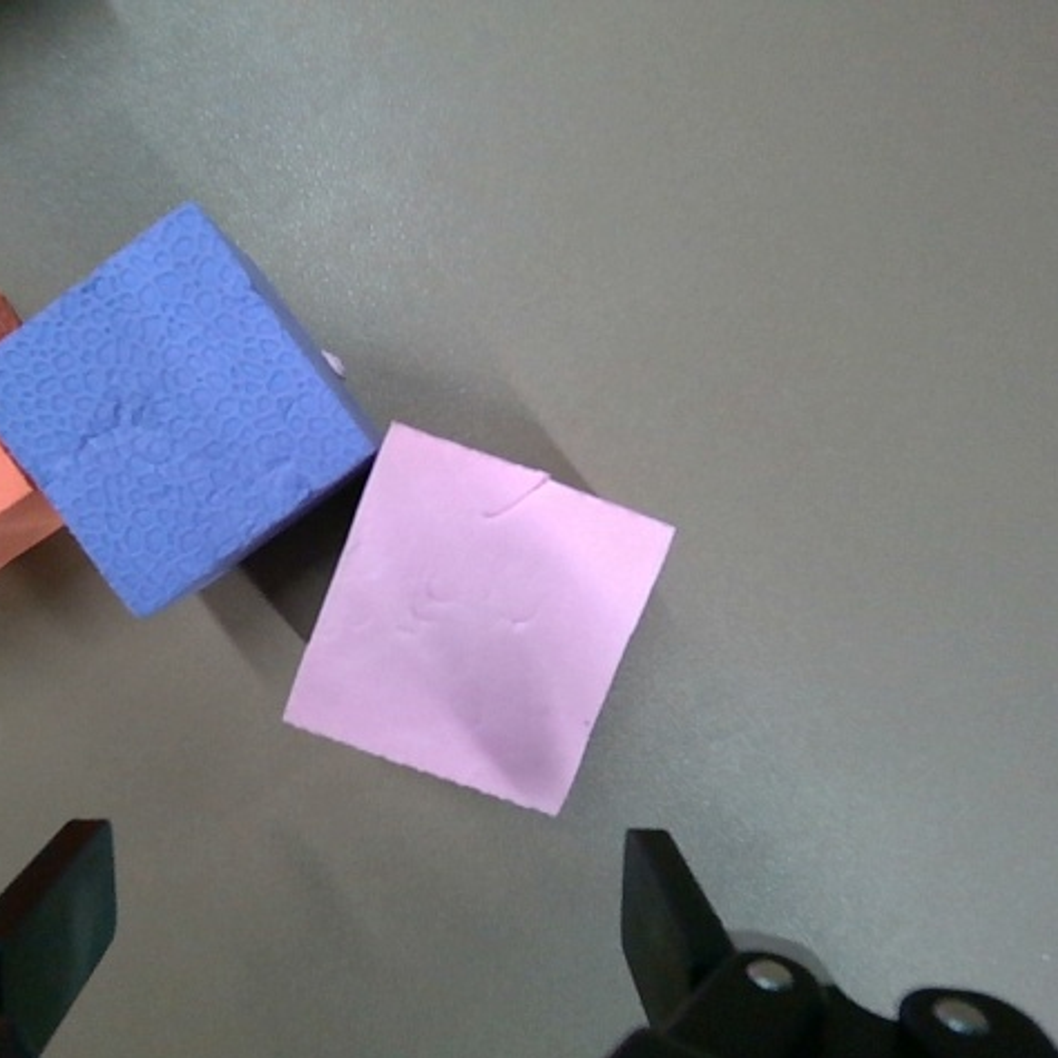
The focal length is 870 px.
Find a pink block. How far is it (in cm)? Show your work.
Pixel: (483, 619)
Endpoints: (424, 771), (534, 470)
Span in pixels = √((534 − 424)² + (771 − 470)²) = 320 px
Real span ≈ 6.4 cm
Distance from the camera = focal length × real span ÷ span in pixels = 870 × 6.4 ÷ 320 = 17.4 cm
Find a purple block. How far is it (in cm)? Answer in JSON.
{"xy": [170, 402], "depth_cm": 16.6}
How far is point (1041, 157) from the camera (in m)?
0.218
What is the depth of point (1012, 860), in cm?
23.8
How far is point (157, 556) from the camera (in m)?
0.169
